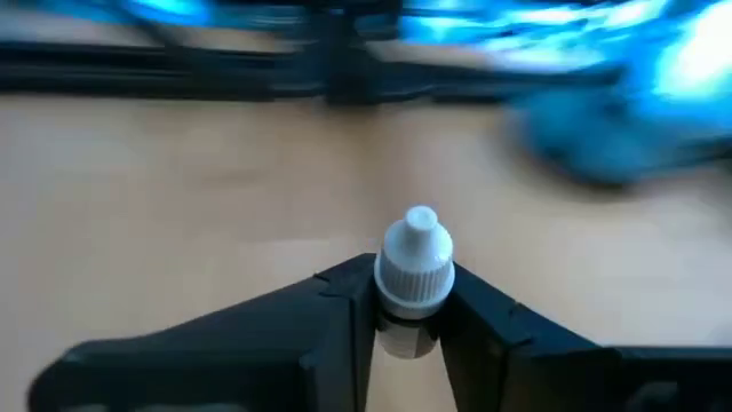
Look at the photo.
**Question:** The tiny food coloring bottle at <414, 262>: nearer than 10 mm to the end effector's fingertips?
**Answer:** Nope

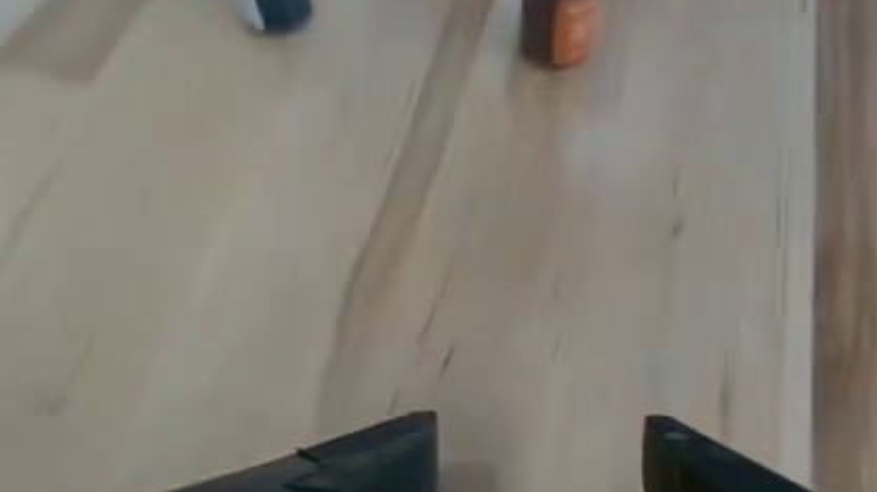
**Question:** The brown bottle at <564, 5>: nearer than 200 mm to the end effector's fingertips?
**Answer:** Yep

